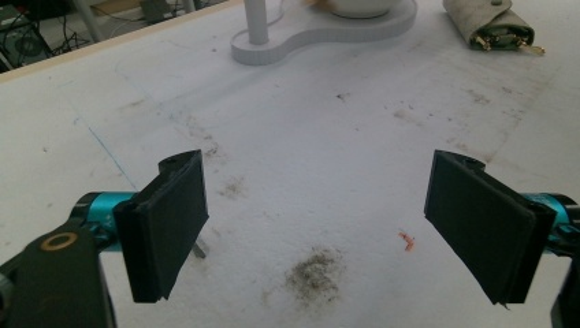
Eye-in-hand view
Along the camera's viewing axis, the spot at pixel (223, 56) is 31.1 centimetres out.
In the real scene, the spot at pixel (378, 75) and the spot at pixel (267, 227) are separated by 18.7 centimetres, point to point.
The camera is separated from the spot at pixel (190, 156) by 9.7 centimetres.
Seen from the camera, the spot at pixel (151, 219) lies at a depth of 6.8 centimetres.
Going straight from the spot at pixel (223, 56) to the spot at pixel (190, 156) covers 24.3 centimetres.
The estimated depth of the spot at pixel (267, 227) from the camera is 17.0 centimetres.
Seen from the camera, the spot at pixel (378, 75) lies at a depth of 27.8 centimetres.
The real-world distance between the spot at pixel (151, 219) and the spot at pixel (285, 291) is approximately 9.5 centimetres.
